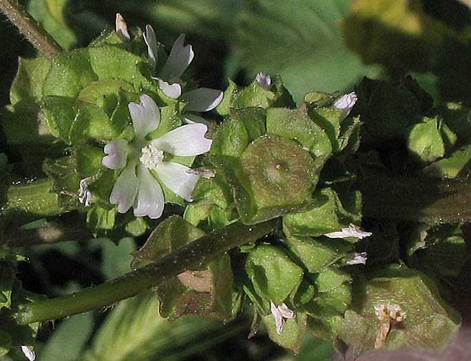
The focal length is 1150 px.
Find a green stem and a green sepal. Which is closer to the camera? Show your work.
Green stem: at (147, 273), depth ≈ 9.1 cm
Green sepal: at (410, 300), depth ≈ 11.3 cm
Comparison: 9.1 < 11.3
Answer: green stem
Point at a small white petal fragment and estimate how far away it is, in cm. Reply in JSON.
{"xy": [184, 140], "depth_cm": 10.4}
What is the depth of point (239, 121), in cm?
10.0
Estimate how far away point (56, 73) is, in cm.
10.4
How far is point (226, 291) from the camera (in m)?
0.10
